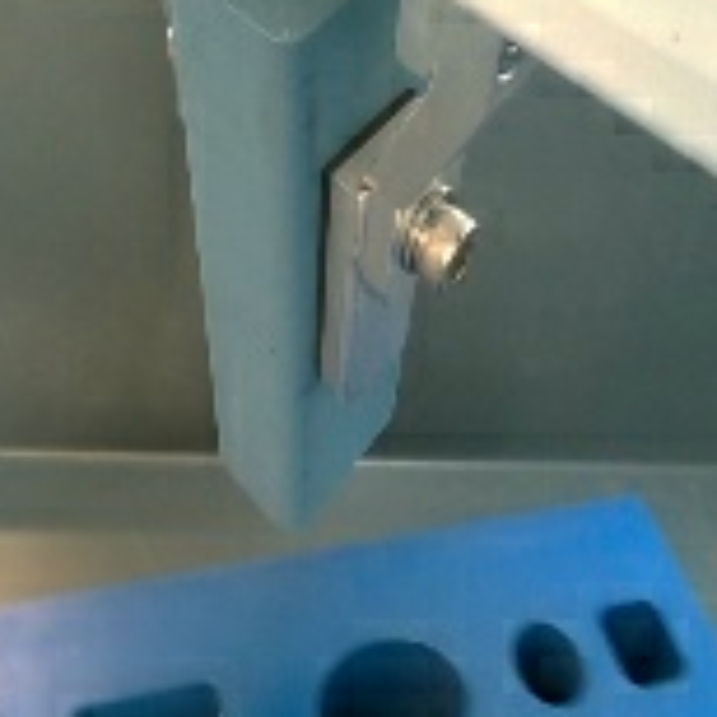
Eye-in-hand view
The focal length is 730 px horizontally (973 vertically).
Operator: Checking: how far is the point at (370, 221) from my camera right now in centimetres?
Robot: 12.1 centimetres.
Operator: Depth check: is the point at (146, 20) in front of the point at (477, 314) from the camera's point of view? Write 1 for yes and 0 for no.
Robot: 1
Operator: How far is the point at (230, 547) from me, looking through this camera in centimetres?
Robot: 29.2 centimetres.
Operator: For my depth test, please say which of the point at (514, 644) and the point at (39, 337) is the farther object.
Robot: The point at (39, 337).
